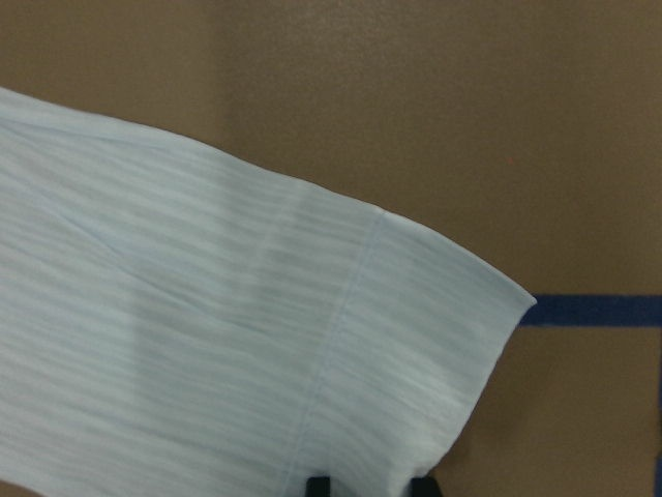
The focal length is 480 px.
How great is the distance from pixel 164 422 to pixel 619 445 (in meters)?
0.14

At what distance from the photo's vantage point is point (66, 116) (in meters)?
0.15

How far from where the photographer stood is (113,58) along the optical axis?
0.478 ft

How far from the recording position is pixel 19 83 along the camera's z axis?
0.15m

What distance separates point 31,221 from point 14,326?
0.110 feet

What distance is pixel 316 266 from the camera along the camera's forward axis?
0.483 feet

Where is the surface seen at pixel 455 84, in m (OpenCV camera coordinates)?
(0.037, -0.049, 0.144)

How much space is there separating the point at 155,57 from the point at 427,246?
0.10 meters

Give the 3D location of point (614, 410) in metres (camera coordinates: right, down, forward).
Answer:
(0.088, 0.051, 0.148)

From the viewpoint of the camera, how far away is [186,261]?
0.483 feet

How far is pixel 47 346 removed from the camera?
149 mm

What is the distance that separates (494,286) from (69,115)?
0.14 metres

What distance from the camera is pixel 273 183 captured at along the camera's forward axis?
146 mm

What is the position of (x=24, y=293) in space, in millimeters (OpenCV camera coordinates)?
(-96, 15, 149)

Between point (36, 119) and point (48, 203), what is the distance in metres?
0.03

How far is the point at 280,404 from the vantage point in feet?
0.49

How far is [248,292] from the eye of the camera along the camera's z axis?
14.7 centimetres

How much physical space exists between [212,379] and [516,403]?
0.311 feet
